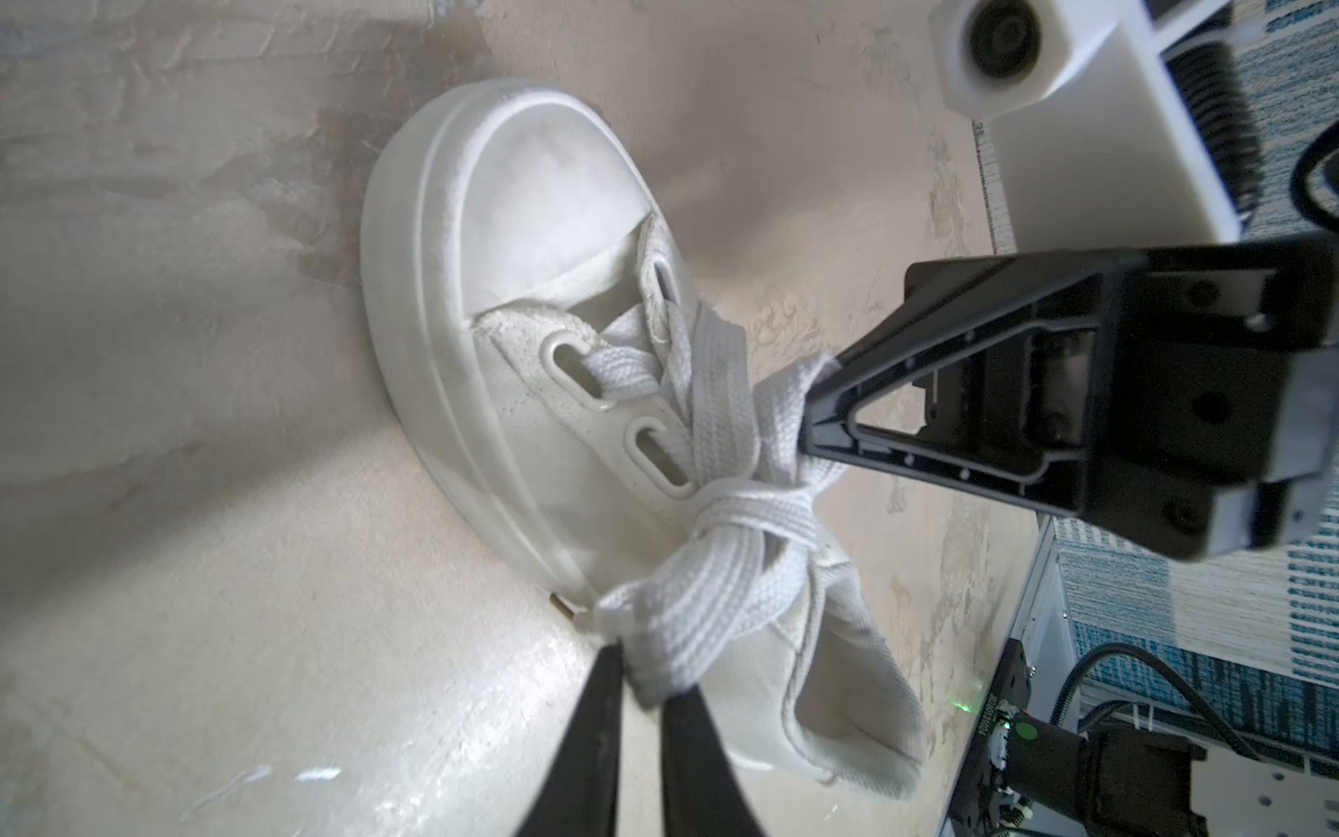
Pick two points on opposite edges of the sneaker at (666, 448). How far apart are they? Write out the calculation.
Real size ≈ 8.8 cm
Opposite edges: (530, 578), (746, 372)
Size in the image = √((746 - 530)² + (578 - 372)²) = 298 px
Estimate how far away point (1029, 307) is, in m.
0.118
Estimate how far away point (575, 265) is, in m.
0.125
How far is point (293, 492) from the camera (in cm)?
12.7
